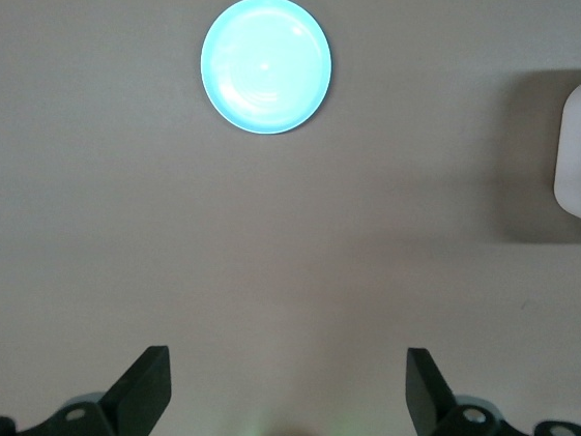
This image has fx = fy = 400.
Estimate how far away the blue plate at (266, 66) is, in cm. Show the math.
Physical span ≈ 18.3 cm
Edges: (201, 64), (330, 64)
Span in pixels = 330 − 201 = 129 px
Distance from the camera = focal length × physical span / span in pixels = 400 × 18.3 / 129 = 56.7 cm
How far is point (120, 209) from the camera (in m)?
0.633
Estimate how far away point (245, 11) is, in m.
0.553
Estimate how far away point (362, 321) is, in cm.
66.1
